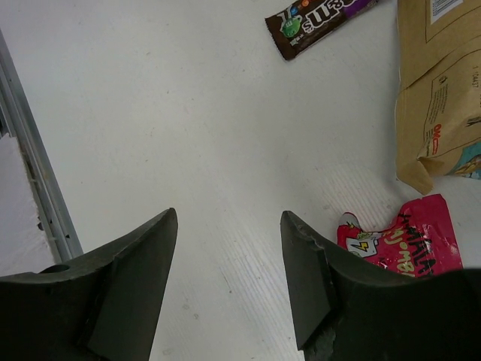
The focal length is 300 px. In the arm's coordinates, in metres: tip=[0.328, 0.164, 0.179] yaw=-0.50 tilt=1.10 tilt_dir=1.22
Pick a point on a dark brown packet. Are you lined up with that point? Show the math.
Dark brown packet: pixel (306, 22)
Going straight down, the gripper lands at: (278, 229)
Error right in the image ~ 0.036 m
Error up in the image ~ 0.219 m
Image right, in the arm's axes = (cos(yaw), sin(yaw)) = (cos(-0.50), sin(-0.50)) = (0.878, -0.479)
Image up, in the arm's axes = (-sin(yaw), cos(yaw)) = (0.479, 0.878)
Move = error right * image right + error up * image up = 0.036 * (0.878, -0.479) + 0.219 * (0.479, 0.878) = (0.137, 0.175) m
Target = tip + move = (0.328, 0.164) + (0.137, 0.175) = (0.465, 0.339) m
Length of the move = sqrt(0.137**2 + 0.175**2) = 0.222 m
Lined up (within 0.02 m)? 0.222 >= 0.02, so no
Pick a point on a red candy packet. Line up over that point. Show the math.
Red candy packet: pixel (418, 246)
Going straight down, the gripper lands at: (278, 229)
Error right in the image ~ 0.124 m
Error up in the image ~ -0.016 m
Image right, in the arm's axes = (cos(yaw), sin(yaw)) = (cos(-0.50), sin(-0.50)) = (0.878, -0.479)
Image up, in the arm's axes = (-sin(yaw), cos(yaw)) = (0.479, 0.878)
Move = error right * image right + error up * image up = 0.124 * (0.878, -0.479) + (-0.016) * (0.479, 0.878) = (0.101, -0.073) m
Target = tip + move = (0.328, 0.164) + (0.101, -0.073) = (0.429, 0.091) m
Length of the move = sqrt(0.101**2 + (-0.073)**2) = 0.125 m
Lined up to begin with (within 0.02 m)? 0.125 >= 0.02, so no
